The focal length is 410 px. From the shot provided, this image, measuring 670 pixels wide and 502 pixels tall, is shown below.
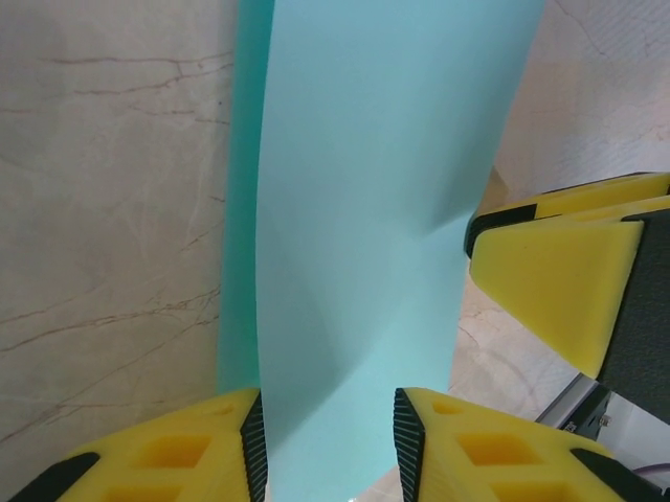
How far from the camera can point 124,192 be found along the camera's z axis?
69 mm

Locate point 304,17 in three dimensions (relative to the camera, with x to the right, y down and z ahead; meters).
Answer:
(-0.005, -0.046, 0.080)

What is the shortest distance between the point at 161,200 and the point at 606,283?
0.089 metres

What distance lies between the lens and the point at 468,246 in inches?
5.61

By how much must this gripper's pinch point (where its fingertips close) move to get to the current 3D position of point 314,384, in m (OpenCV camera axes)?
(-0.005, 0.001, 0.021)

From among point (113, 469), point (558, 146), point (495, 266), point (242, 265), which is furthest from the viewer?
point (558, 146)

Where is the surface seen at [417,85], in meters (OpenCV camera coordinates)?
(0.023, -0.043, 0.106)

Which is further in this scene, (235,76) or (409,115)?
(409,115)

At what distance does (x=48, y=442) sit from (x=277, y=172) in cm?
6.6

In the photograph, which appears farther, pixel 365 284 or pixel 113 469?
pixel 365 284

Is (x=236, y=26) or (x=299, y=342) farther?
(x=299, y=342)

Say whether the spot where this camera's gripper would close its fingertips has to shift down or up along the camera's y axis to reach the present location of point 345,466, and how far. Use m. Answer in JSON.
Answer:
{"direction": "down", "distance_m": 0.036}

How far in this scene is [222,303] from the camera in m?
0.088

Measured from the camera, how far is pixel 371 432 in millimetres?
140

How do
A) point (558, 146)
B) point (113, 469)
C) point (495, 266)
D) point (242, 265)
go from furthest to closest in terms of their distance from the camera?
point (558, 146), point (495, 266), point (242, 265), point (113, 469)

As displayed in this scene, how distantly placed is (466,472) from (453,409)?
0.020 meters

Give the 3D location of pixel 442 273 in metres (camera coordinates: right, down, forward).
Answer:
(0.038, 0.007, 0.140)

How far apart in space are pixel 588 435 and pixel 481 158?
35.2 cm

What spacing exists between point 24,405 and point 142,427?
20 mm

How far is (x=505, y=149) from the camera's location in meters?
0.144

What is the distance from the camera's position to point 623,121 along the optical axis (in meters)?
0.216

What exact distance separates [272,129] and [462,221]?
3.15 inches

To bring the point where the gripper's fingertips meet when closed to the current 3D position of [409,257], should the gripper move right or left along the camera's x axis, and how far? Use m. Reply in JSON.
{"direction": "right", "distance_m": 0.024}

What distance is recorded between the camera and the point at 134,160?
68 millimetres

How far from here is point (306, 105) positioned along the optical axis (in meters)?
0.086

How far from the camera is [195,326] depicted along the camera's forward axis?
0.278ft

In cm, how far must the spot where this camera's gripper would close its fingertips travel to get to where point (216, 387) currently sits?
2.7
